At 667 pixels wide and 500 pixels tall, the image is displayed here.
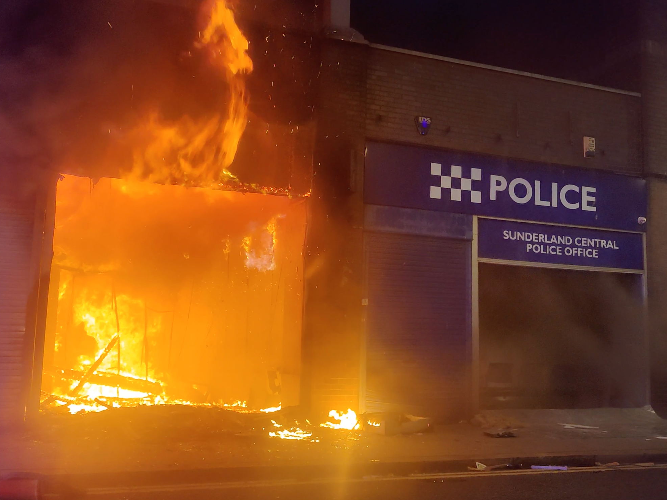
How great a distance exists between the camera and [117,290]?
12302 mm

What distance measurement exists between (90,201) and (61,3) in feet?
9.56

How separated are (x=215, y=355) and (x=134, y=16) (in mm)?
5820

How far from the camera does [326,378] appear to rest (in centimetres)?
921

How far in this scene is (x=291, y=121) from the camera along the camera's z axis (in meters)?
9.57

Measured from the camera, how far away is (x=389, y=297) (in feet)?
31.7

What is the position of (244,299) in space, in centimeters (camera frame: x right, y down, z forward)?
(-153, 85, 1138)

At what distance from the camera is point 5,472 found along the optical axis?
612cm

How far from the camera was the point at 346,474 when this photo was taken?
664 centimetres

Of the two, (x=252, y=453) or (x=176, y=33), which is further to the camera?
(x=176, y=33)

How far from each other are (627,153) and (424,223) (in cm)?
414

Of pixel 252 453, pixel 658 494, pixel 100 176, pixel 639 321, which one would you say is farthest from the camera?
pixel 639 321

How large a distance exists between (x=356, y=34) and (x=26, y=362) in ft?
21.1

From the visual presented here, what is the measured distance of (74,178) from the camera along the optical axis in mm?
9259

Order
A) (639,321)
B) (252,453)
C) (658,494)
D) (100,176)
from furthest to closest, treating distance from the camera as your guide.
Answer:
(639,321), (100,176), (252,453), (658,494)

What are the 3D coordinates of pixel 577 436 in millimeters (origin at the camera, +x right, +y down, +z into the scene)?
(3402, 2593, 8975)

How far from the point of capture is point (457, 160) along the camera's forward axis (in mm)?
10193

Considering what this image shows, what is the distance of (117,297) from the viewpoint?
1233 cm

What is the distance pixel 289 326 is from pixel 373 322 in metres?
1.27

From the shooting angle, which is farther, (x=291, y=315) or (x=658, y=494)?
(x=291, y=315)

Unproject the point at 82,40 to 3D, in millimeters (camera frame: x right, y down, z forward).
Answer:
(-3310, -2762, 8771)

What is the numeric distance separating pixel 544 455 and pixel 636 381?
4408mm

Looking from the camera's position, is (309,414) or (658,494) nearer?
(658,494)
